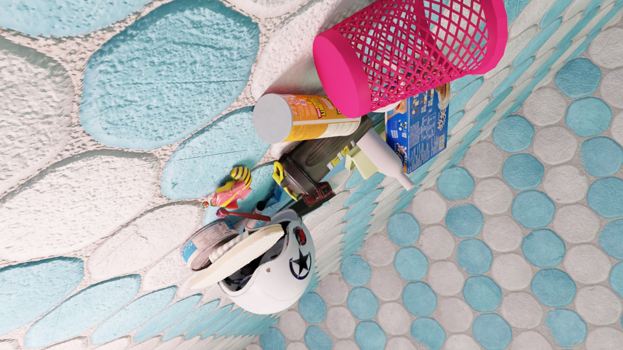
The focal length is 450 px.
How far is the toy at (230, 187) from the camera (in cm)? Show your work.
Endpoints: (242, 165), (206, 207)
Real size ≈ 10.2 cm
Size in the image = √((242 - 206)² + (207 - 165)²) = 55 px
Distance from the camera = focal length · real size / size in the image = 450 · 10.2 / 55 = 83.5 cm
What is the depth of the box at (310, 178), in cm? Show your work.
Endpoints: (283, 208), (358, 137)
Real size ≈ 24.6 cm
Size in the image = √((358 - 283)² + (208 - 137)²) = 103 px
Distance from the camera = focal length · real size / size in the image = 450 · 24.6 / 103 = 107.5 cm
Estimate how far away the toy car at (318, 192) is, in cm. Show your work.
Endpoints: (303, 201), (330, 185)
Real size ≈ 7.8 cm
Size in the image = √((330 - 303)² + (201 - 185)²) = 31 px
Distance from the camera = focal length · real size / size in the image = 450 · 7.8 / 31 = 113.2 cm
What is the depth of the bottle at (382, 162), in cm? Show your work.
Endpoints: (364, 135), (411, 188)
Real size ≈ 16.0 cm
Size in the image = √((411 - 364)² + (188 - 135)²) = 71 px
Distance from the camera = focal length · real size / size in the image = 450 · 16.0 / 71 = 101.4 cm
